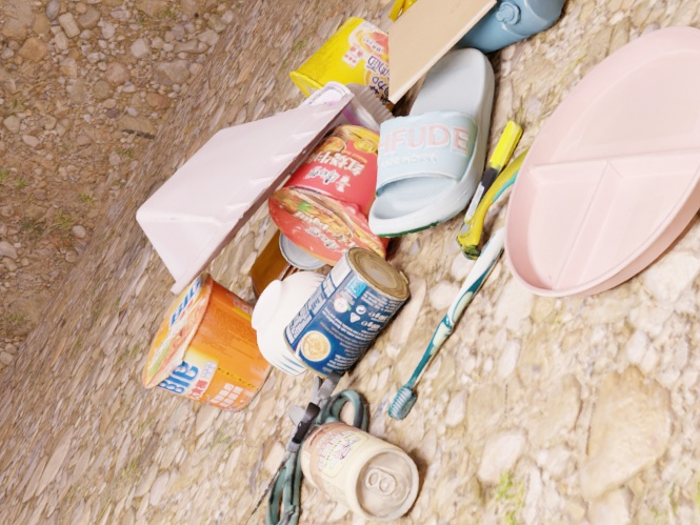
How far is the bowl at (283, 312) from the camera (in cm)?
107.0
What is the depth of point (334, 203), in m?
0.978
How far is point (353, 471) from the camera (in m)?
0.747
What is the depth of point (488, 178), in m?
0.889
